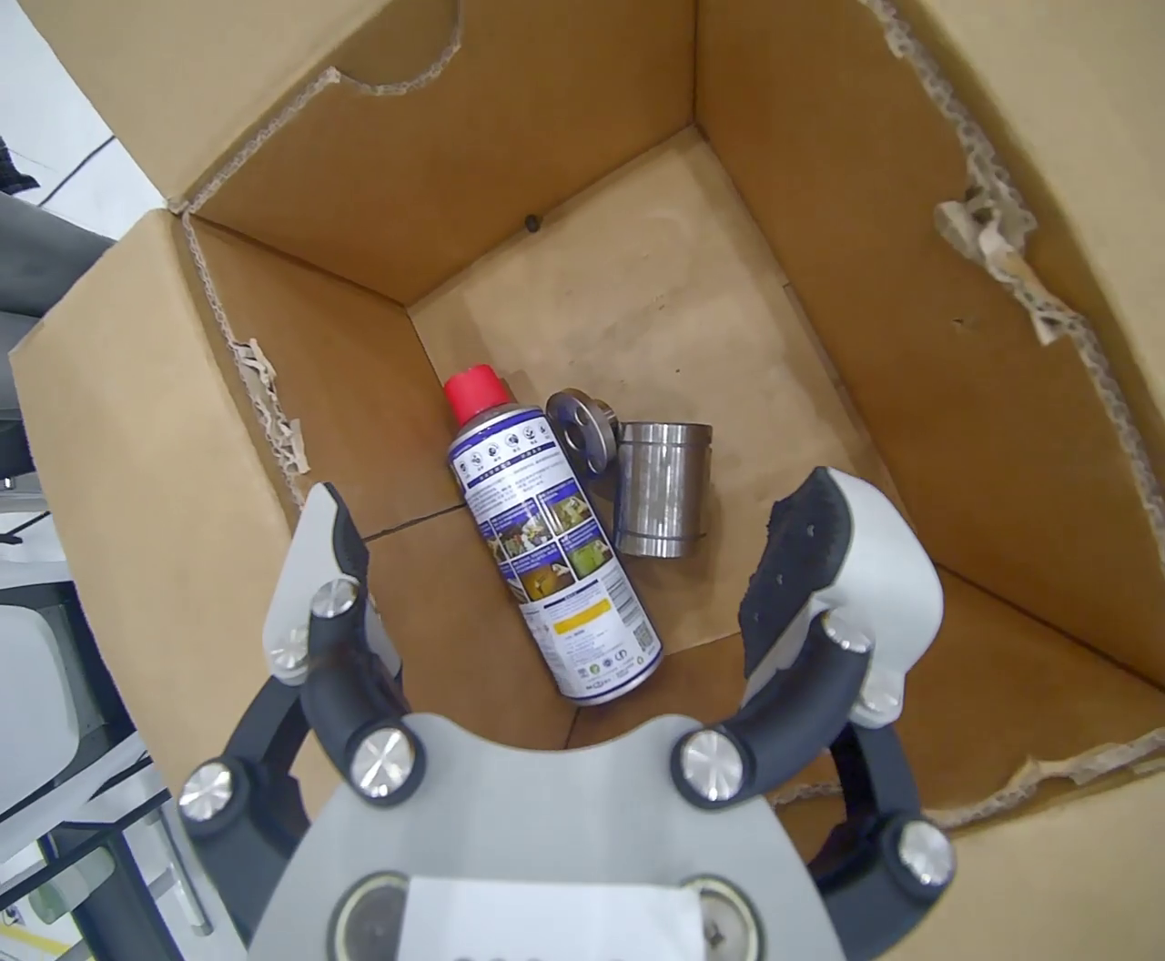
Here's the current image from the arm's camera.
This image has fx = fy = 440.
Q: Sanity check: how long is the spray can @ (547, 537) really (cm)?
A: 19.4 cm.
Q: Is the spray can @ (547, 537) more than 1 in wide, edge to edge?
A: Yes.
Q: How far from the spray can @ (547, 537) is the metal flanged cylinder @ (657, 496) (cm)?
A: 6.1 cm.
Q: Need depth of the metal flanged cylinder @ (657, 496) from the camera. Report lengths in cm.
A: 22.5 cm.
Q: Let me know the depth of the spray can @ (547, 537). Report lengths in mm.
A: 225 mm.
